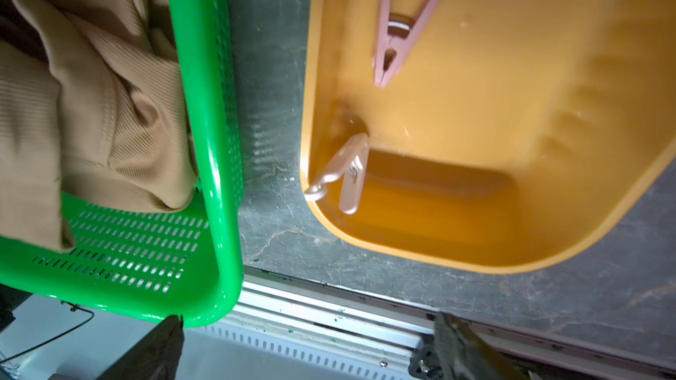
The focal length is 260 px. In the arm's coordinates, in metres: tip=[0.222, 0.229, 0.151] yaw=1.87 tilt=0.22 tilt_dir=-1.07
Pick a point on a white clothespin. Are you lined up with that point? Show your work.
White clothespin: pixel (347, 164)
Spot straight below the gripper: (335, 200)
Error right in the picture ≈ 0.005 m
Error up in the picture ≈ 0.020 m
Picture right, in the arm's axes = (cos(yaw), sin(yaw)) = (cos(1.87), sin(1.87)) = (-0.295, 0.956)
Picture up, in the arm's axes = (-sin(yaw), cos(yaw)) = (-0.956, -0.295)
Move = error right · picture right + error up · picture up = 0.005 · (-0.295, 0.956) + 0.020 · (-0.956, -0.295) = (-0.021, -0.001) m
Goal = tip + move = (0.222, 0.229) + (-0.021, -0.001) = (0.201, 0.228) m
Distance to move = √((-0.021)² + (-0.001)²) = 0.021 m
Lined up (within 0.02 m)? 0.021 ≥ 0.02, so no
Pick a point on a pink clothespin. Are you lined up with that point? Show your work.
Pink clothespin: pixel (399, 35)
Spot straight below the gripper: (335, 200)
Error right in the picture ≈ 0.029 m
Error up in the picture ≈ 0.086 m
Picture right, in the arm's axes = (cos(yaw), sin(yaw)) = (cos(1.87), sin(1.87)) = (-0.295, 0.956)
Picture up, in the arm's axes = (-sin(yaw), cos(yaw)) = (-0.956, -0.295)
Move = error right · picture right + error up · picture up = 0.029 · (-0.295, 0.956) + 0.086 · (-0.956, -0.295) = (-0.091, 0.002) m
Goal = tip + move = (0.222, 0.229) + (-0.091, 0.002) = (0.131, 0.231) m
Distance to move = √((-0.091)² + 0.002²) = 0.091 m
Lined up (within 0.02 m)? 0.091 ≥ 0.02, so no
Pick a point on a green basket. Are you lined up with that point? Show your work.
Green basket: pixel (148, 266)
Spot straight below the gripper: (335, 200)
Error right in the picture ≈ -0.152 m
Error up in the picture ≈ -0.075 m
Picture right, in the arm's axes = (cos(yaw), sin(yaw)) = (cos(1.87), sin(1.87)) = (-0.295, 0.956)
Picture up, in the arm's axes = (-sin(yaw), cos(yaw)) = (-0.956, -0.295)
Move = error right · picture right + error up · picture up = -0.152 · (-0.295, 0.956) + (-0.075) · (-0.956, -0.295) = (0.117, -0.123) m
Goal = tip + move = (0.222, 0.229) + (0.117, -0.123) = (0.339, 0.106) m
Distance to move = √(0.117² + (-0.123)²) = 0.170 m
Lined up (within 0.02 m)? 0.170 ≥ 0.02, so no
